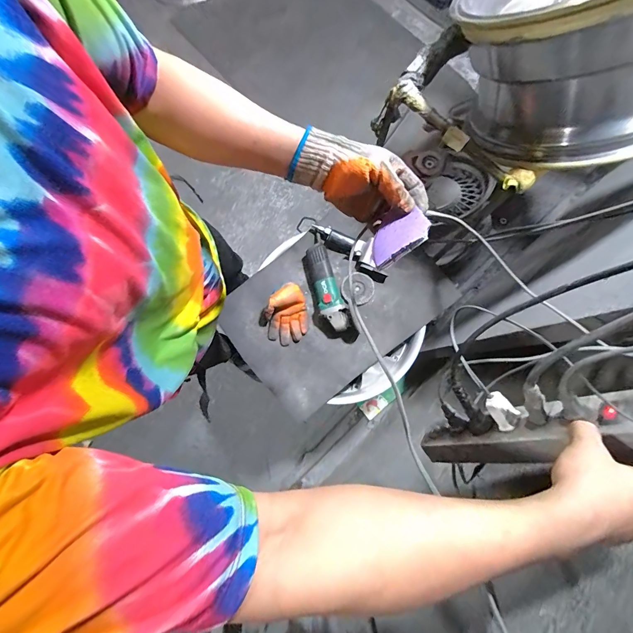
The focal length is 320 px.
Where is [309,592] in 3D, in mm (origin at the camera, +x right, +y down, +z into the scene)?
(-4, 176, 206)

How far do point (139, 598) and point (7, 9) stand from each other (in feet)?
1.137

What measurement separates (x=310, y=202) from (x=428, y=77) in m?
0.736

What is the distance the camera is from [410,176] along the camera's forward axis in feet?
1.329

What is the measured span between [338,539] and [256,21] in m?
2.293

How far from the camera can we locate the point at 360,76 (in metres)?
1.723

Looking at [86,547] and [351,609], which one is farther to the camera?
[351,609]

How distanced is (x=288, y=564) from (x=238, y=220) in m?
1.289

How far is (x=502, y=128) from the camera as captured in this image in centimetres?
64.7

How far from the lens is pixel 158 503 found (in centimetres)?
19.6

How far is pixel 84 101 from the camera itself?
240 mm

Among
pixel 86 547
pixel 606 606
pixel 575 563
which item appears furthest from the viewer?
pixel 575 563

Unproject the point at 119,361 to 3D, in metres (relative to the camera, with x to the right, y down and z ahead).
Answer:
(-0.207, 0.047, 0.340)

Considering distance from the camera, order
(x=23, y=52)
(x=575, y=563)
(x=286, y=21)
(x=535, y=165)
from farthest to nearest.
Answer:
(x=286, y=21) > (x=535, y=165) > (x=575, y=563) > (x=23, y=52)

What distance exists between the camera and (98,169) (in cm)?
25.0

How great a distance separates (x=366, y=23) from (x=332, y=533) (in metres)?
2.126

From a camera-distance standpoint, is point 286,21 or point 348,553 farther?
point 286,21

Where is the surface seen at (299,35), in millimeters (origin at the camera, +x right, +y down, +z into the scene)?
(-91, -1488, 1717)

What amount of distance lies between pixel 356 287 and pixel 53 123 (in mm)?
768

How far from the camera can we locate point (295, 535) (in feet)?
0.751

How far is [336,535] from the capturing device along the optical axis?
0.744 ft

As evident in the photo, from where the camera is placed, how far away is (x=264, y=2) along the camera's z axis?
1667 millimetres

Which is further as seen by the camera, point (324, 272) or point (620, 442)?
point (324, 272)
